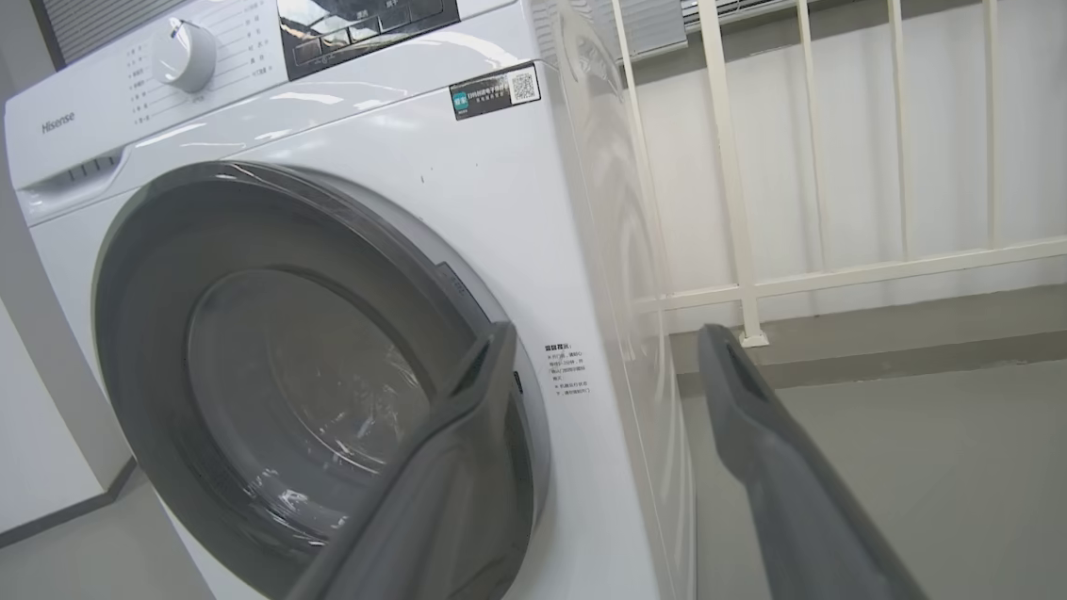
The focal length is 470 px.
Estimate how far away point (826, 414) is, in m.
0.96
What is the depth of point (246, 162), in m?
0.35
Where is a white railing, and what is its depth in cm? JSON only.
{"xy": [833, 278], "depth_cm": 106.0}
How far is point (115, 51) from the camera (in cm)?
39.1
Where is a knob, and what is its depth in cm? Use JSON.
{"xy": [184, 55], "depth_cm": 35.5}
